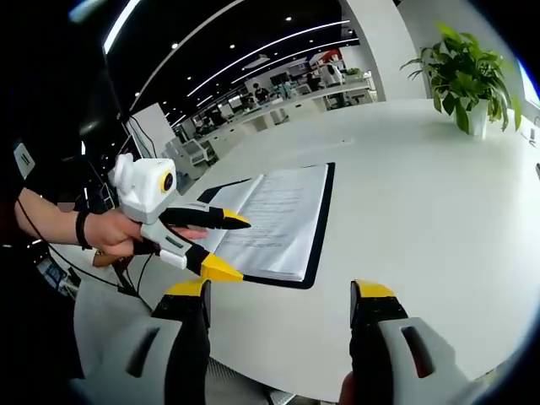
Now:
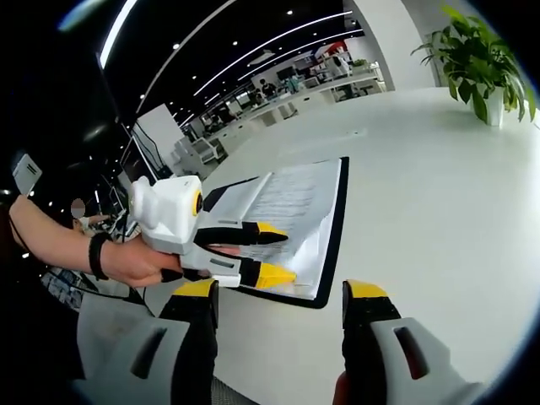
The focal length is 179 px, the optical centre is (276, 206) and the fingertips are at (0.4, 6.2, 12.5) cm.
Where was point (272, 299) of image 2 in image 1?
[264, 283]
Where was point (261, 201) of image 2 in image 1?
[254, 199]
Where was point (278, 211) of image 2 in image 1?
[270, 208]
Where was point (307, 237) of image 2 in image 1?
[296, 230]
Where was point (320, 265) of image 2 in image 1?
[307, 253]
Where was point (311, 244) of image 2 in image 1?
[299, 235]
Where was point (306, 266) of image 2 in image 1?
[295, 253]
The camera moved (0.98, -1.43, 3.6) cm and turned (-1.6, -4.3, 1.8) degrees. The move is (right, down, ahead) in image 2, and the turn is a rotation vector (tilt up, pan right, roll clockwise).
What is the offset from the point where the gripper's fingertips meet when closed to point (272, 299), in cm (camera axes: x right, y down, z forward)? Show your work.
Match in image 1: (264, 283)
Lens distortion: too large to triangulate
Depth by eye ≈ 20.0 cm
Right of the camera ≈ -0.5 cm
Down from the camera ≈ 11.6 cm
Offset = (right, down, depth) − fingertips = (-0.5, 11.6, 20.0) − (0.4, 6.2, 12.5) = (-0.9, 5.4, 7.5) cm
Between the fingers? no
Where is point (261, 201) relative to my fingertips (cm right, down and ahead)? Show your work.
Match in image 1: (254, 199)
Lens distortion: small
Corrected for the turn = (254, 199) rotated by (1.6, 4.3, -1.8) degrees = (267, 195)
Disparity in x = 267 − 261 = 6 px, too small to triangulate
Depth by eye ≈ 37.2 cm
Right of the camera ≈ -3.3 cm
Down from the camera ≈ -1.1 cm
Offset = (right, down, depth) − fingertips = (-3.3, -1.1, 37.2) − (0.4, 6.2, 12.5) = (-3.7, -7.3, 24.7) cm
Between the fingers? no
